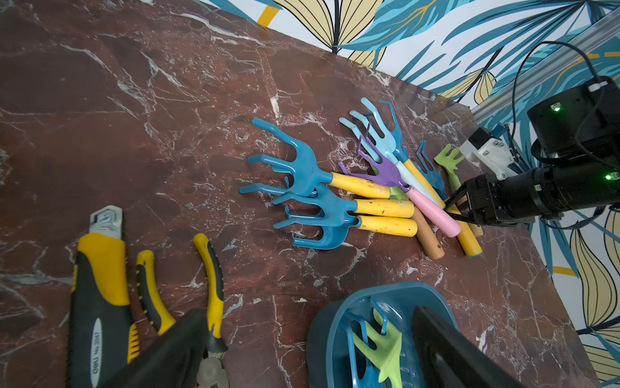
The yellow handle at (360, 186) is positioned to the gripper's right.
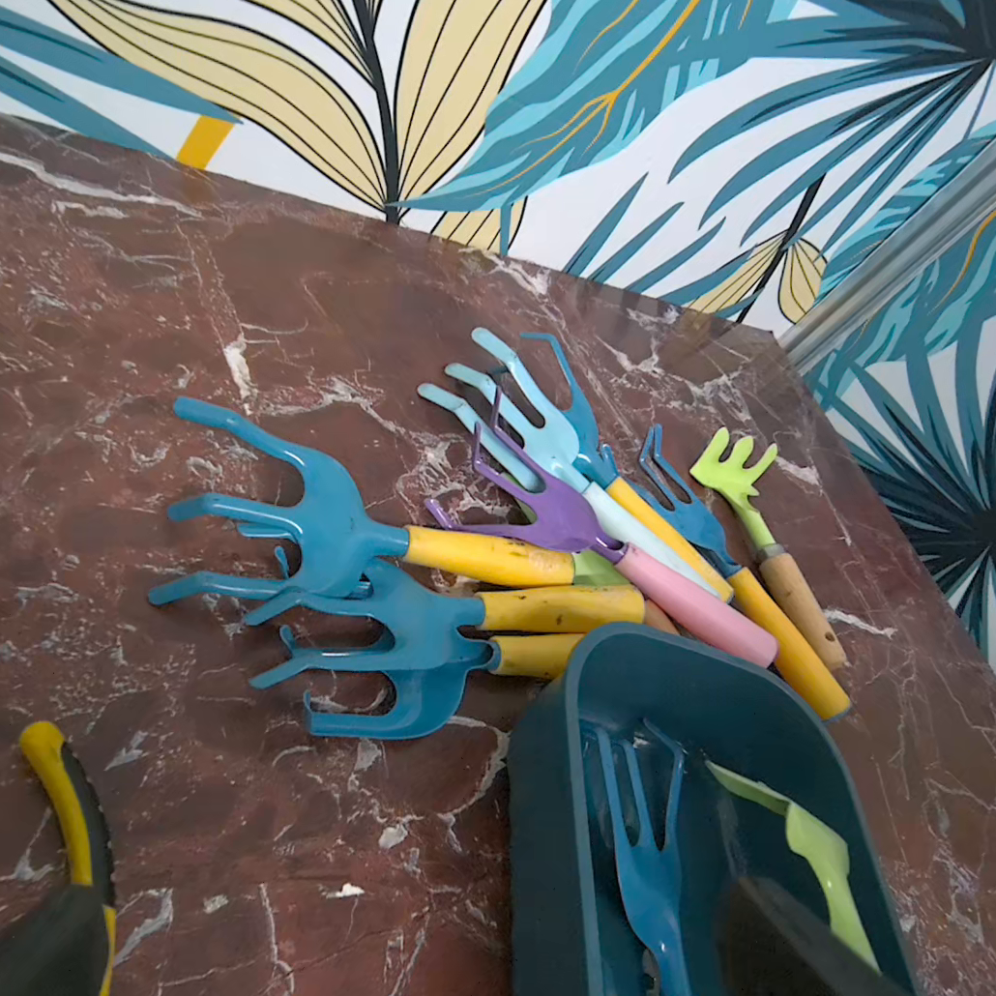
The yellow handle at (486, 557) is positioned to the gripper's right.
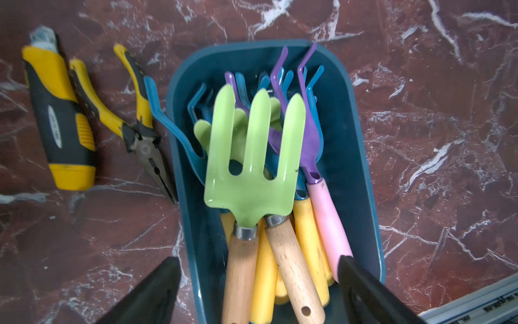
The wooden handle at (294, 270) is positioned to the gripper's right.
